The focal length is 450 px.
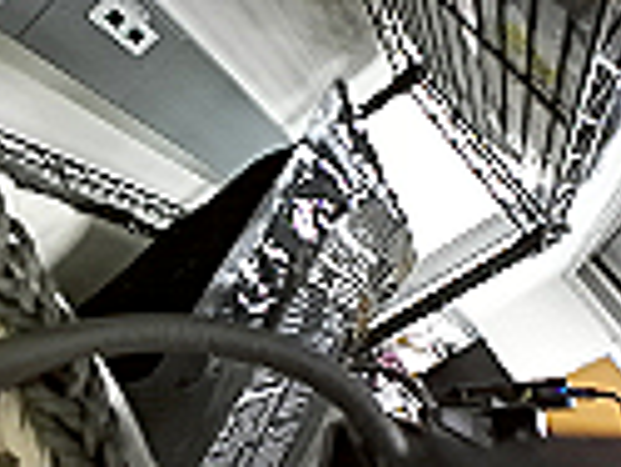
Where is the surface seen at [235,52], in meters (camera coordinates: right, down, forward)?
(-0.105, -0.254, 0.623)

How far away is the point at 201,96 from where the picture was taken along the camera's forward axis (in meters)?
0.619

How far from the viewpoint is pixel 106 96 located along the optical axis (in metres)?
0.539

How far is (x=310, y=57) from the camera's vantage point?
0.698 meters

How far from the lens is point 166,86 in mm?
576

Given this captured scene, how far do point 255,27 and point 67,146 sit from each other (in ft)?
0.996

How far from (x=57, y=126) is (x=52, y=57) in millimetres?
124

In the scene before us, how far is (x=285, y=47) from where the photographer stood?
0.659m

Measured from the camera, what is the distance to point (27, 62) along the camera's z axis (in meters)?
0.477

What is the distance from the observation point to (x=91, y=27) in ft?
1.506

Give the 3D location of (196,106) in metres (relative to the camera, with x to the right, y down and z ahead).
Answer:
(-0.163, -0.180, 0.630)

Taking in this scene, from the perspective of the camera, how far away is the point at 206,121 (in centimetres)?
65.7

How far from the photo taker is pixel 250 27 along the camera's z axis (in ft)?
1.988

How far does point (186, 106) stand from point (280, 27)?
173 mm

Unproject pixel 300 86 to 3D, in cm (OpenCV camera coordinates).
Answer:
(-1.7, -24.0, 73.6)

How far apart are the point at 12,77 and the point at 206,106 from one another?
24.0 cm
